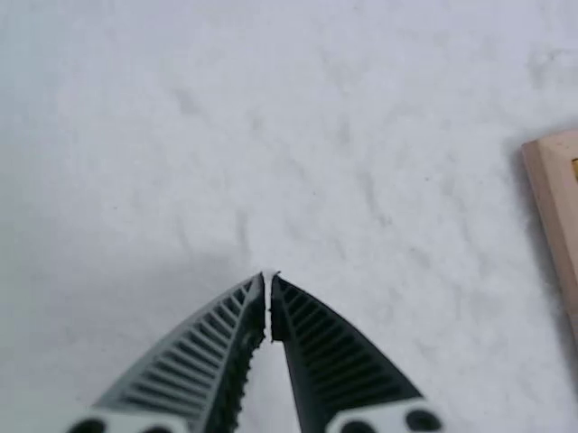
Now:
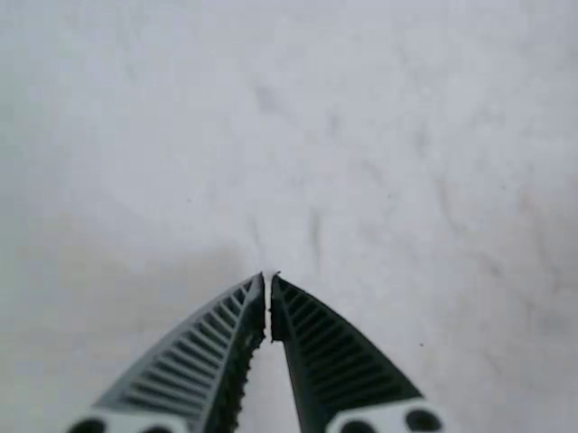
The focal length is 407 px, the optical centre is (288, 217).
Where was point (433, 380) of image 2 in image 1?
hidden
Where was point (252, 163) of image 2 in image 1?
[178, 168]
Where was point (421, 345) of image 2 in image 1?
hidden
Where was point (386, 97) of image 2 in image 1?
[309, 97]
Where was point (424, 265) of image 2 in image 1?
[356, 261]
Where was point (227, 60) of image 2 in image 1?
[147, 67]
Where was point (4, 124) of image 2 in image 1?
out of view
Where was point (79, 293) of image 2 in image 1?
[11, 307]
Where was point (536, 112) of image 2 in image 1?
[458, 104]
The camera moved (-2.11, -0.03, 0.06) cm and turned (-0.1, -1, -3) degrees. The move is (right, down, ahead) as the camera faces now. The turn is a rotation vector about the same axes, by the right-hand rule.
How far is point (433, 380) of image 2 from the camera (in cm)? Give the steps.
Same point in image 1: hidden, so can't triangulate
Estimated depth: about 13.6 cm
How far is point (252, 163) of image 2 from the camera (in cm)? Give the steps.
Same point in image 1: (178, 168)
Lens distortion: small
With the camera's turn undone = (178, 168) rotated by (0.1, 1, 3) degrees = (188, 162)
Disparity in x = 188 - 252 = -64 px
Pixels from centre = 188 - 288 = -100 px
Depth = (focal length * move right - pixels from centre * move ahead) / disparity = (407 * (-2.11) - (-100) * 0.06) / (-64) = (-858.77 - (-6)) / (-64) = -852.77 / (-64) = 13.3 cm
